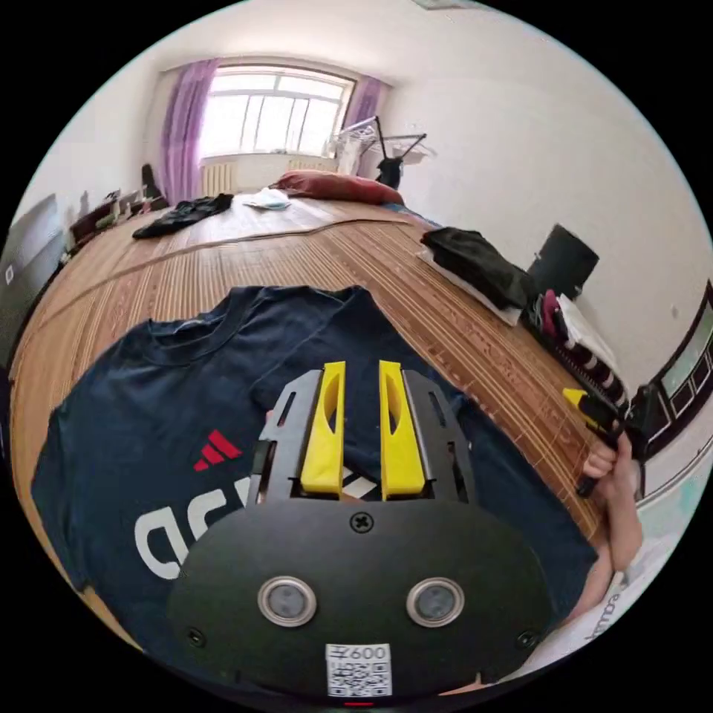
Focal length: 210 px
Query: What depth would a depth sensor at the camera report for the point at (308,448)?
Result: about 7.4 cm
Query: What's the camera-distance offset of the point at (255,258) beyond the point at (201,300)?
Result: about 12.0 cm
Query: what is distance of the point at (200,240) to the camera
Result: about 48.3 cm
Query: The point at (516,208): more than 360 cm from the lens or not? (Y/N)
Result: N
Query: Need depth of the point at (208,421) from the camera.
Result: about 21.6 cm
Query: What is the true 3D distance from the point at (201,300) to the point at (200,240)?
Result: about 36.2 cm
